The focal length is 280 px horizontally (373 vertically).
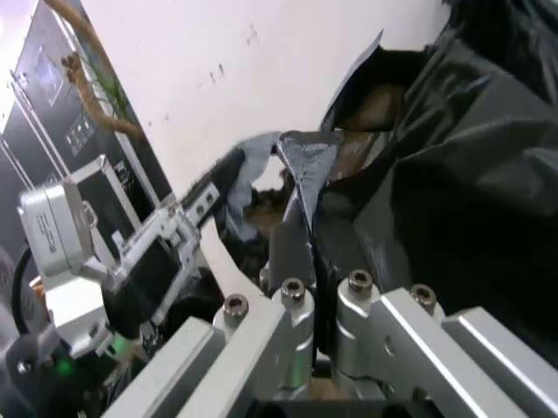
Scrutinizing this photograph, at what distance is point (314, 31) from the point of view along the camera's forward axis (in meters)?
0.474

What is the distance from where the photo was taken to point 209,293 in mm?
1020

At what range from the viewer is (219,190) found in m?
0.227

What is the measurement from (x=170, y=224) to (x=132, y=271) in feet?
0.115

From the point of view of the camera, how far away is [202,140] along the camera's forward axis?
2.289ft

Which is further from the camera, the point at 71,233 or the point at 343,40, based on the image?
the point at 343,40

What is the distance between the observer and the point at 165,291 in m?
0.195

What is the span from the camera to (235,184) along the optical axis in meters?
0.237

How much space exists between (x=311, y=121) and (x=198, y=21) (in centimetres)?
28.1

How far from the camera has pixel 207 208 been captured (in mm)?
222

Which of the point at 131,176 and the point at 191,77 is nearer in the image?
the point at 191,77

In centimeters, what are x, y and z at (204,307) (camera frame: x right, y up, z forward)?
(-25.7, -25.5, 100.5)

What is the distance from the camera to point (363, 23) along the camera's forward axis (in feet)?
1.425

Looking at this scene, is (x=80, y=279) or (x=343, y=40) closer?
(x=80, y=279)

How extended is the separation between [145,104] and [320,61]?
0.498m

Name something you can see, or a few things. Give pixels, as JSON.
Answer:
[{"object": "bag", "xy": [453, 174]}]

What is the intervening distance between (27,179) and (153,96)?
1.985 meters

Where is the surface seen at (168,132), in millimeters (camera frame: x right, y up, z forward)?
(-286, 158, 744)
